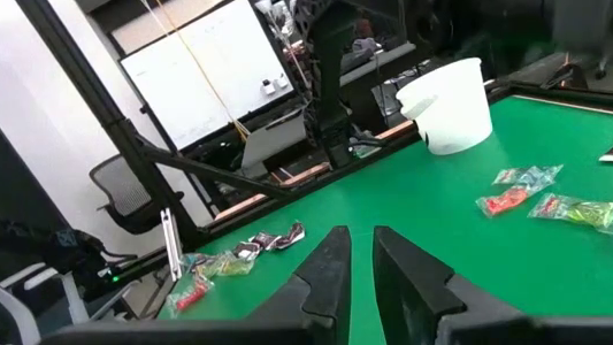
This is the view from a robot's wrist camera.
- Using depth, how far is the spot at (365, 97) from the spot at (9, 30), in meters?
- 3.51 m
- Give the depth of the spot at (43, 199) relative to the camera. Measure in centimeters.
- 252 cm
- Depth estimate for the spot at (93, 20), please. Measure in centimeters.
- 360 cm
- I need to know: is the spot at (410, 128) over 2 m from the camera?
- no
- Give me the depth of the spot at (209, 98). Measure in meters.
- 3.47 m
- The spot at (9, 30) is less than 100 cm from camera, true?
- no
